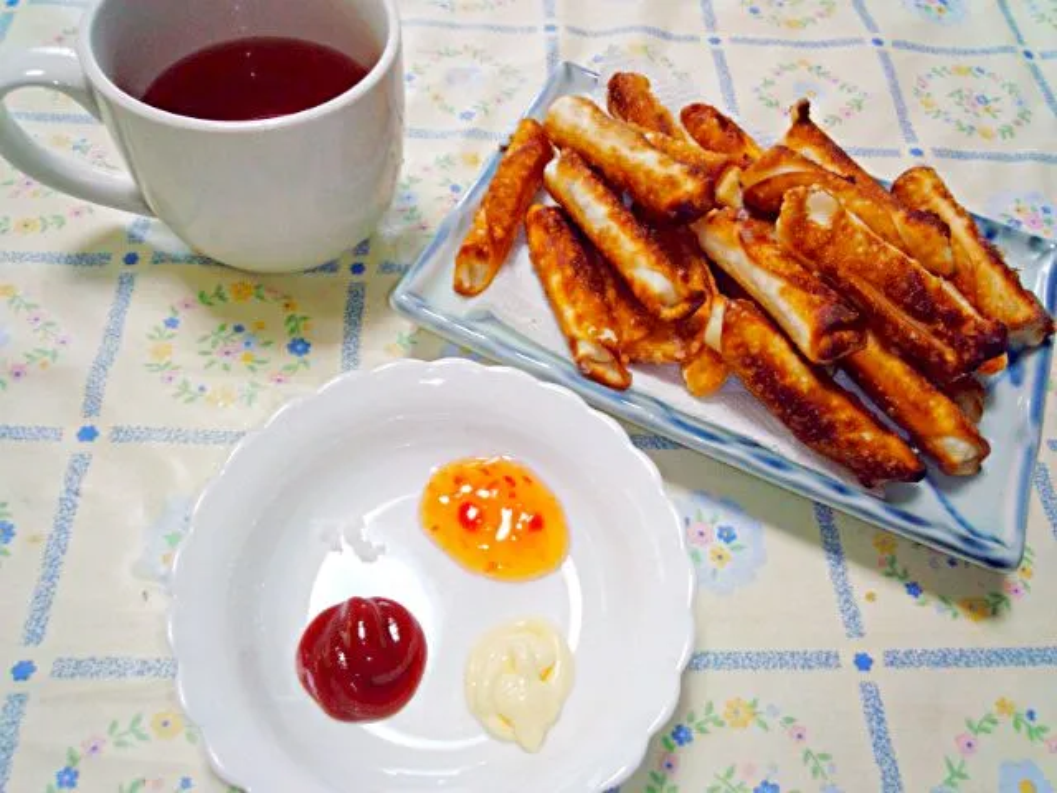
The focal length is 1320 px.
In the real world, how long is the fried cheese stick near 889,286? [millimetres] Return JSON. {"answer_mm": 80}
Confirm or deny: the red ketchup dab is wider than 90 millimetres. Return JSON. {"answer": false}
open gripper how much for the white mayonnaise dollop? [millimetres] Return JSON. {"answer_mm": 29}
What's the grasp width for the fried cheese stick near 889,286? [millimetres] Return JSON. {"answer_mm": 23}
